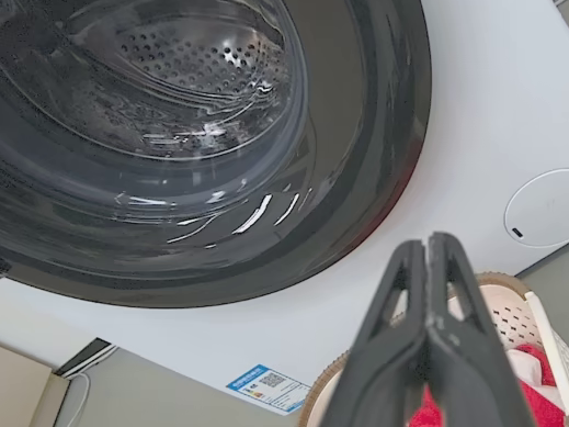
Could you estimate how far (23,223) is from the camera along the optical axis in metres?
0.61

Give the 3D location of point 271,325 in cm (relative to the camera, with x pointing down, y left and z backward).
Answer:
(12.9, 1.3, -64.8)

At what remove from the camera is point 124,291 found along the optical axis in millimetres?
606

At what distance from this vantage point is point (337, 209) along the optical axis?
519 mm

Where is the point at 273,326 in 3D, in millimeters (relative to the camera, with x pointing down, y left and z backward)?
(130, 10, -648)

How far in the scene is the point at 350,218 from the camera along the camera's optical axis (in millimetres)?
528

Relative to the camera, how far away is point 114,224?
59.7 cm

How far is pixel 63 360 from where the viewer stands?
178.2 cm

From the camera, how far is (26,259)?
0.61 meters

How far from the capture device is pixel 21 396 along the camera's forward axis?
1.69 m

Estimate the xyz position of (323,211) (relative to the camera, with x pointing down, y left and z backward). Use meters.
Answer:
(-0.002, -0.038, -0.521)

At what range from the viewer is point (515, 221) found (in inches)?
22.81
